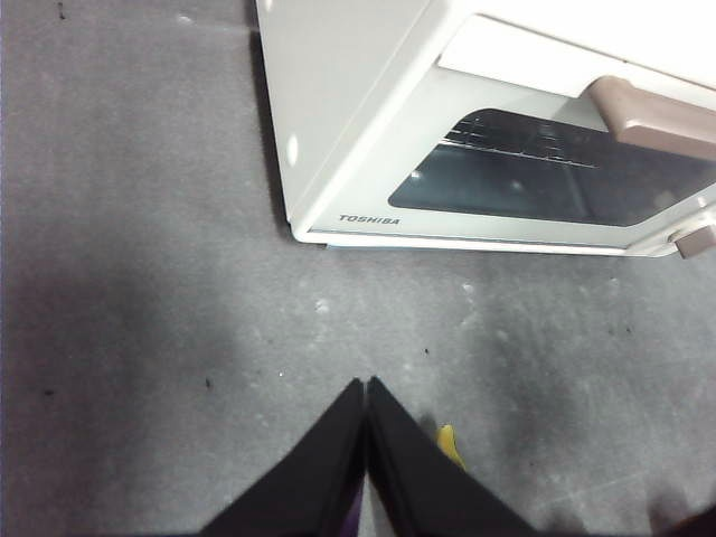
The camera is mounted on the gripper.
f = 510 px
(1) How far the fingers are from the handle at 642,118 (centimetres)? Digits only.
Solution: 16.6
